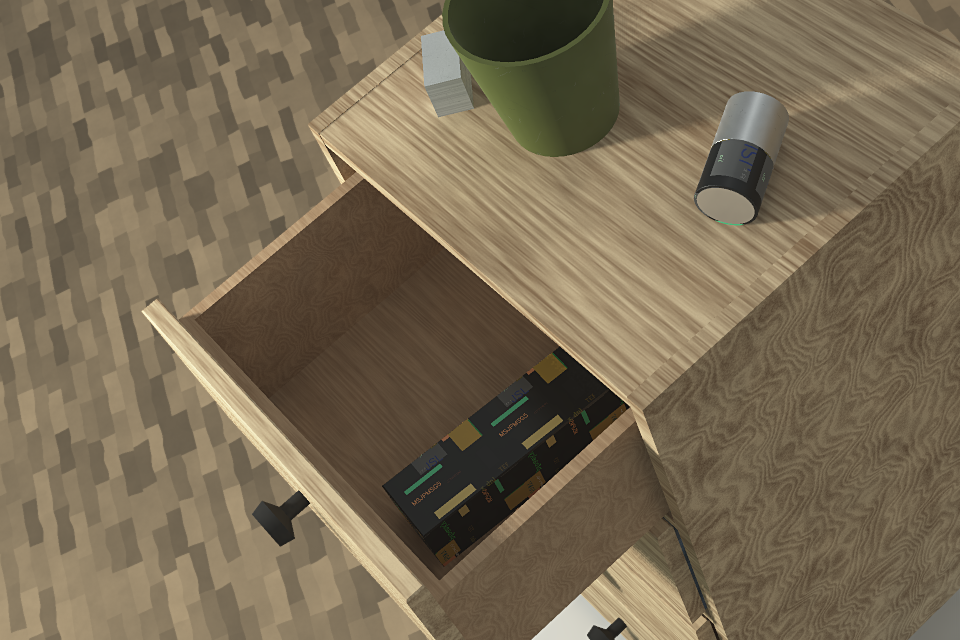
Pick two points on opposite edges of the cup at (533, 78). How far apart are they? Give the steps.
Actual size ≈ 7.8 cm
Edges: (474, 78), (617, 78)
Apparent size = 617 - 474 = 143 px
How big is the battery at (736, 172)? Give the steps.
Actual size ≈ 6.8 cm
Edges: (720, 222), (762, 94)
Apparent size = sqrt((762 - 720)^2 + (222 - 94)^2) = 135 px
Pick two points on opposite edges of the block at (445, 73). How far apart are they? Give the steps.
Actual size ≈ 4.7 cm
Edges: (436, 32), (455, 112)
Apparent size = sqrt((455 - 436)^2 + (112 - 32)^2) = 82 px
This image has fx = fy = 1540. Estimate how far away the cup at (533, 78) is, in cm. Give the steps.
Depth = focal length * actual size / apparent size = 1540 * 7.8 / 143 = 84.0 cm
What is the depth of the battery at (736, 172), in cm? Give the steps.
Depth = focal length * actual size / apparent size = 1540 * 6.8 / 135 = 77.6 cm
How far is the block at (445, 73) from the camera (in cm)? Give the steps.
Depth = focal length * actual size / apparent size = 1540 * 4.7 / 82 = 88.3 cm
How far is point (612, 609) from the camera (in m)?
1.215
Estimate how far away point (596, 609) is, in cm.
129.5
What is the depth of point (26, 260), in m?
2.988
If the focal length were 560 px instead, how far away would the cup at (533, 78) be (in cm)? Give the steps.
Depth = focal length * actual size / apparent size = 560 * 7.8 / 143 = 30.5 cm
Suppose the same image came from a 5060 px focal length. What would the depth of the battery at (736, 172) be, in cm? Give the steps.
Depth = focal length * actual size / apparent size = 5060 * 6.8 / 135 = 254.9 cm
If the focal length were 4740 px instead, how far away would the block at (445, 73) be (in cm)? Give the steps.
Depth = focal length * actual size / apparent size = 4740 * 4.7 / 82 = 271.7 cm
